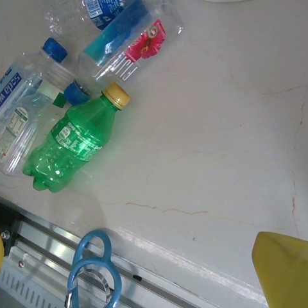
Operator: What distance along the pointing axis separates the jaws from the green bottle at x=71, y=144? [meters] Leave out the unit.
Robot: 0.187
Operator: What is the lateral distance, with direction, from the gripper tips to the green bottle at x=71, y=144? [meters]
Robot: 0.062 left
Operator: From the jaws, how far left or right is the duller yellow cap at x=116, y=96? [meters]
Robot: 0.012 left
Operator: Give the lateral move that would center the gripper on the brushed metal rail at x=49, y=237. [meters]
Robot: 0.109 left
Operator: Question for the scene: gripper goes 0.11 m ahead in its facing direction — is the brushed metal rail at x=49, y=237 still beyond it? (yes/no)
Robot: yes
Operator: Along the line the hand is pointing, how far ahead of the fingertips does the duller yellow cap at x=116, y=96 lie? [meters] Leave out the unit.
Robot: 0.211
